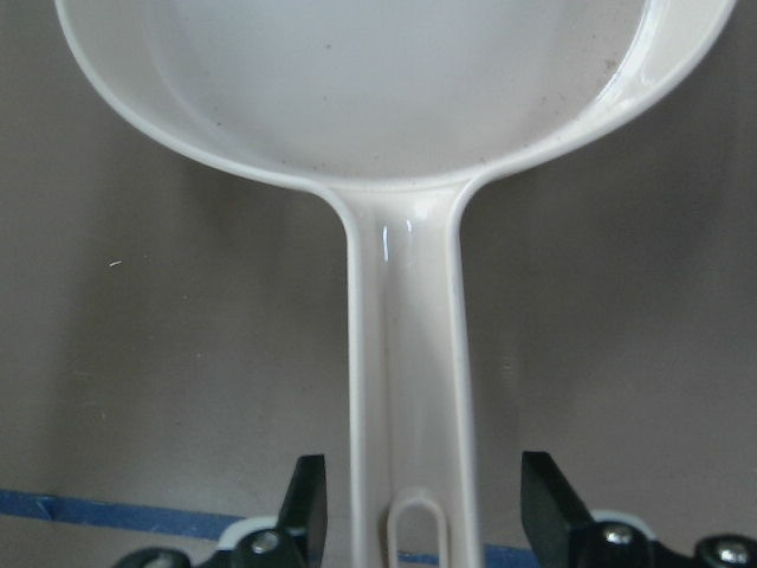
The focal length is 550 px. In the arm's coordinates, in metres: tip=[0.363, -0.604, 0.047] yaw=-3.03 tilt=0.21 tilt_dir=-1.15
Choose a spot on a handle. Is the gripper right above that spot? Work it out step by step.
Handle: pixel (411, 414)
Where the gripper would land: (421, 482)
Offset right in the image ≈ -0.002 m
Offset up in the image ≈ 0.023 m
Image right, in the arm's axes = (cos(yaw), sin(yaw)) = (cos(-3.03), sin(-3.03)) = (-0.994, -0.111)
Image up, in the arm's axes = (-sin(yaw), cos(yaw)) = (0.111, -0.994)
Move = offset right * image right + offset up * image up = -0.002 * (-0.994, -0.111) + 0.023 * (0.111, -0.994) = (0.005, -0.023) m
New position = tip + move = (0.363, -0.604) + (0.005, -0.023) = (0.368, -0.627) m
Length of the move = sqrt(0.005^2 + (-0.023)^2) = 0.024 m
Lined up (within 0.02 m)? 0.024 >= 0.02, so no
